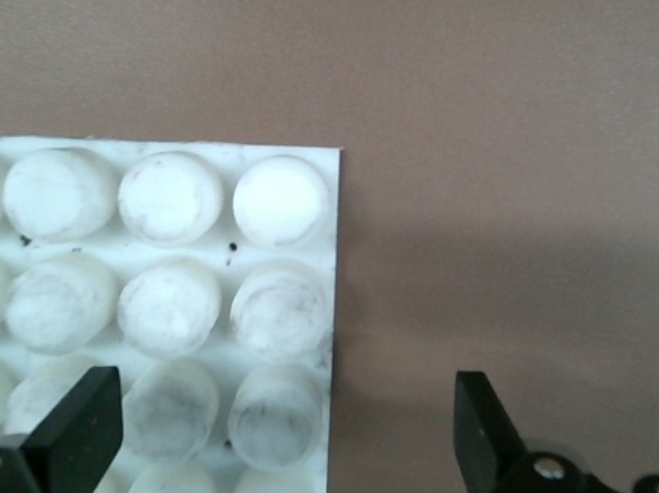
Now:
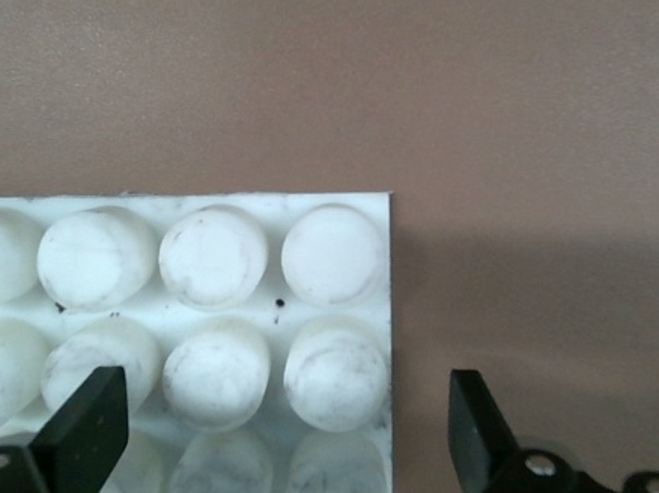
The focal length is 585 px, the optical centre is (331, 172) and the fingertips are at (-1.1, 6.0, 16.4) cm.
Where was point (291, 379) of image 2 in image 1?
[236, 313]
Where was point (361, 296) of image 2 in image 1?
[305, 240]
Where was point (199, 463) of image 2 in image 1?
[148, 387]
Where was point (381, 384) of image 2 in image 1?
[320, 323]
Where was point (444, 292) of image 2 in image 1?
[387, 245]
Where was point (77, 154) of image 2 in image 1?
[46, 97]
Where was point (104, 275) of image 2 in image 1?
[66, 209]
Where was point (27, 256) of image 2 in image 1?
out of view
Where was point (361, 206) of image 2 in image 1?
[312, 159]
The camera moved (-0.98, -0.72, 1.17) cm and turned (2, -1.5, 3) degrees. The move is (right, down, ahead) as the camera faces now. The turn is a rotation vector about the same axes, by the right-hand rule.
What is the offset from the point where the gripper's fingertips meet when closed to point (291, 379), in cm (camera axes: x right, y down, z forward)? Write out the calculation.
Same point in image 1: (236, 313)
Lens distortion: small
Corrected for the turn = (236, 313) rotated by (-2, 1.5, -3) degrees = (259, 339)
Parallax in y = 339 - 379 = -40 px
Pixels from centre = 339 - 172 = 167 px
Depth = (focal length × move down - pixels from centre × move ahead) / parallax = (585 × (-0.72) - 167 × 1.17) / (-40) = (-421.2 - 195.39) / (-40) = -616.59 / (-40) = 15.4 cm
Right of the camera = (x - centre x) × depth / focal length = (291 - 331) × 15.4 / 585 = -1.1 cm
Down from the camera = (y - centre y) × depth / focal length = (379 - 172) × 15.4 / 585 = 5.4 cm
Offset = (right, down, depth) - fingertips = (-1.1, 5.4, 15.4) - (-1.1, 6.0, 16.4) = (0.0, -0.6, -1.0) cm
Between the fingers? yes
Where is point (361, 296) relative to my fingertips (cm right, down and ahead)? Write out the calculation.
Same point in image 1: (305, 240)
Lens distortion: small
Corrected for the turn = (305, 240) rotated by (-2, 1.5, -3) degrees = (324, 262)
Parallax in x = 324 - 361 = -37 px
Pixels from centre = 324 - 331 = -7 px
Depth = (focal length × move right - pixels from centre × move ahead) / parallax = (585 × (-0.98) - (-7) × 1.17) / (-37) = (-573.3 - (-8.19)) / (-37) = -565.11 / (-37) = 15.3 cm
Right of the camera = (x - centre x) × depth / focal length = (361 - 331) × 15.3 / 585 = 0.8 cm
Down from the camera = (y - centre y) × depth / focal length = (296 - 172) × 15.3 / 585 = 3.2 cm
Offset = (right, down, depth) - fingertips = (0.8, 3.2, 15.3) - (-1.1, 6.0, 16.4) = (1.9, -2.8, -1.1) cm
Between the fingers? no
